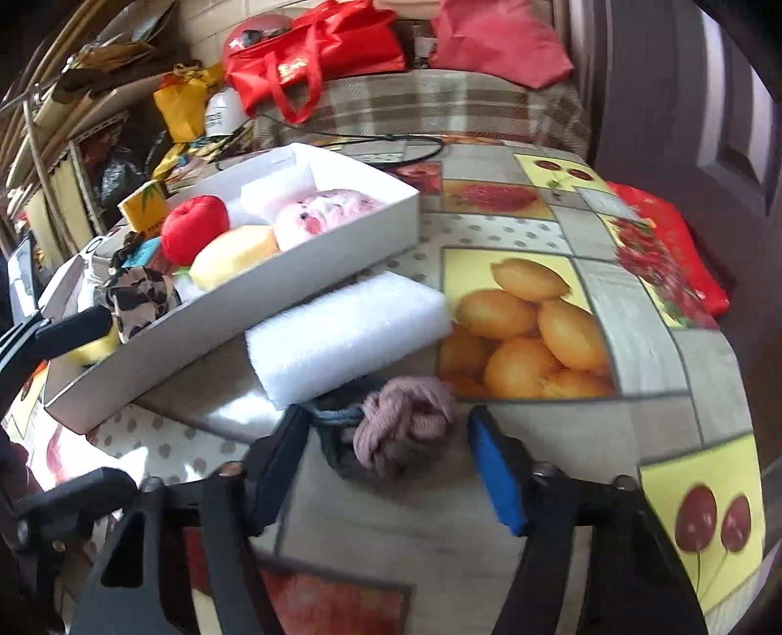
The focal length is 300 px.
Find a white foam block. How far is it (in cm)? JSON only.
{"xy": [305, 351], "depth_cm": 11.8}
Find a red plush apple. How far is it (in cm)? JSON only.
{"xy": [194, 223], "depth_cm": 18.9}
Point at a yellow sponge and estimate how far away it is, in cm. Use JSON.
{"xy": [237, 250], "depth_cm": 16.9}
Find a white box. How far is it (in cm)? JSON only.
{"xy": [196, 320], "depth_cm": 13.8}
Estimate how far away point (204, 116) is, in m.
0.60
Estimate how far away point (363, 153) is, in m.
0.39
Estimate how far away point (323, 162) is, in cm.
26.7
